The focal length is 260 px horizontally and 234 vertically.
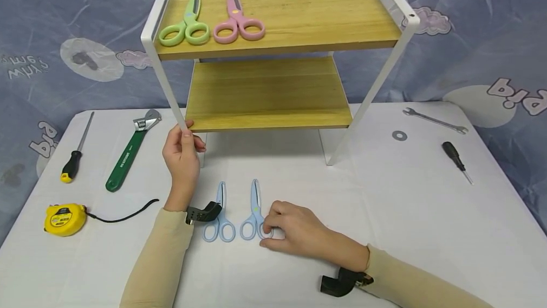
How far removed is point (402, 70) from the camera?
26.34 inches

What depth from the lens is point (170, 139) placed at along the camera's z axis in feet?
1.381

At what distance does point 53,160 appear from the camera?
0.563 meters

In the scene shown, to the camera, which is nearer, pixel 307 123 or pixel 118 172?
pixel 307 123

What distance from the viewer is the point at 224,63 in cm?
51.8

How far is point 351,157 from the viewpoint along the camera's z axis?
592mm

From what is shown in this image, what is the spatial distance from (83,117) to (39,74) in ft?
0.498

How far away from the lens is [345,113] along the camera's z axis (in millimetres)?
456

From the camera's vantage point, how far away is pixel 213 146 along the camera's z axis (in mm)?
604

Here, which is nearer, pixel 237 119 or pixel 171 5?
pixel 171 5

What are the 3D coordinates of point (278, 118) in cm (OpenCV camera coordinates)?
(0.9, -6.8, 44.4)

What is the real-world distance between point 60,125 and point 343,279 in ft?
2.521

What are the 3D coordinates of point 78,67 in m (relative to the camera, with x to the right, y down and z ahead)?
(-0.443, -0.219, 0.519)

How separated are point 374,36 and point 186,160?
33.1cm

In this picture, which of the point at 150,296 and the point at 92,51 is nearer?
the point at 150,296

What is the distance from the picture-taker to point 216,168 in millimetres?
570

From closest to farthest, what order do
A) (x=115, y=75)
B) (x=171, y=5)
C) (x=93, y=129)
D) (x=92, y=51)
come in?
1. (x=171, y=5)
2. (x=92, y=51)
3. (x=115, y=75)
4. (x=93, y=129)

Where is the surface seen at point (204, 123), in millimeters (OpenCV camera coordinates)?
(-119, -59, 433)

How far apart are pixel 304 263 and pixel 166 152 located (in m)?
0.320

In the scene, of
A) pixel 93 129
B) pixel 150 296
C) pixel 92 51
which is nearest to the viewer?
pixel 150 296

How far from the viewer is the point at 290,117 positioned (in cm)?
44.7

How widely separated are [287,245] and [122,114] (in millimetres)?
550

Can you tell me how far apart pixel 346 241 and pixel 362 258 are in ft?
0.105
